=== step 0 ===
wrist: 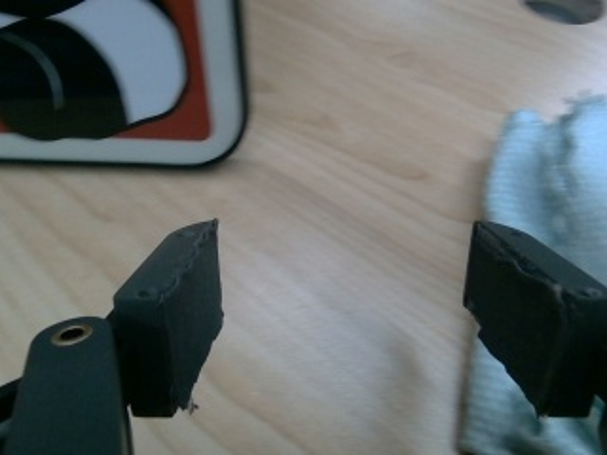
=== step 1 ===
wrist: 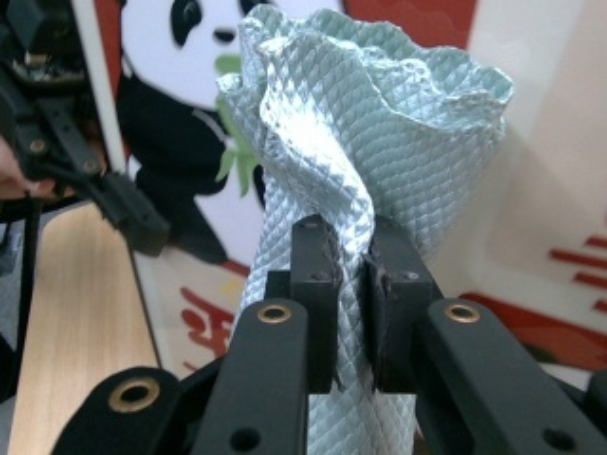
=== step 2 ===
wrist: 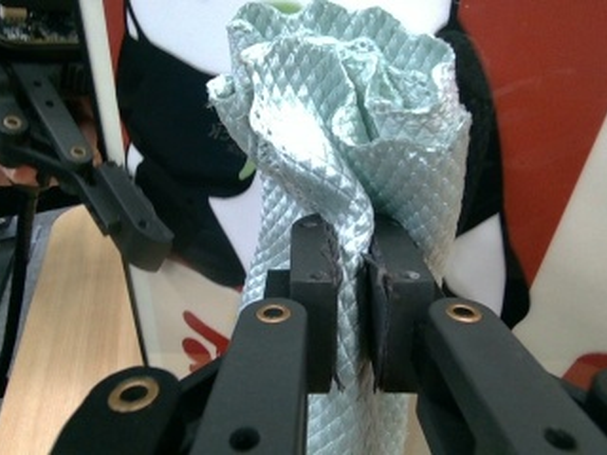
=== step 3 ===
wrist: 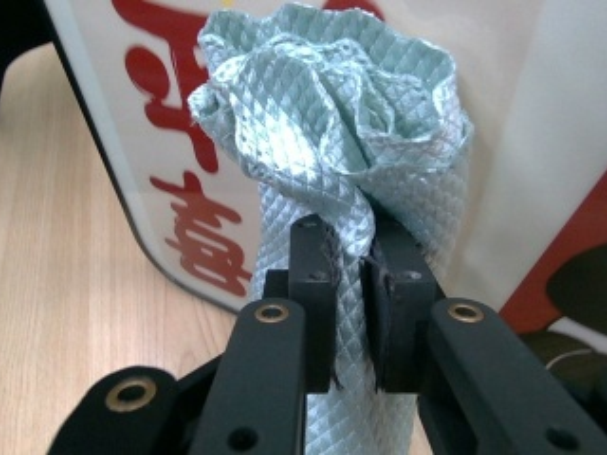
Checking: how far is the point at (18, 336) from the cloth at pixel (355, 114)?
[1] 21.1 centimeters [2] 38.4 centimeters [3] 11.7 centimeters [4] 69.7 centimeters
1

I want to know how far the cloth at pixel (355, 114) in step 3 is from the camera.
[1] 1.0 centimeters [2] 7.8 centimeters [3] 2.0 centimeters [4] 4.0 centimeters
2

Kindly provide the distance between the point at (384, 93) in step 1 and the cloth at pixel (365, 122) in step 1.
0.6 centimeters

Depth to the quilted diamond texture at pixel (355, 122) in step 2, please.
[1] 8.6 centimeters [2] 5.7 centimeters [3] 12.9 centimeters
1

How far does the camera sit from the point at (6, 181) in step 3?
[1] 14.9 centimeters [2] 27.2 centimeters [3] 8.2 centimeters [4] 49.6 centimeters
2

